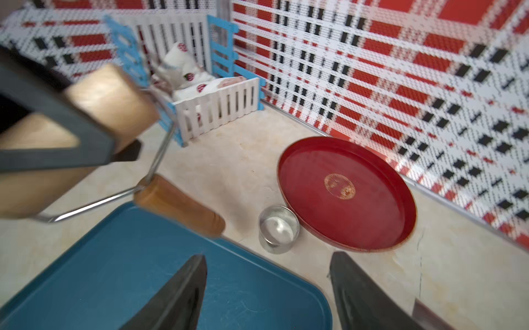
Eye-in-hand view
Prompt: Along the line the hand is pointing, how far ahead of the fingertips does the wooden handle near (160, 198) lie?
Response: 5.5 cm

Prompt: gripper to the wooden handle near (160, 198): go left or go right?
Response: Left

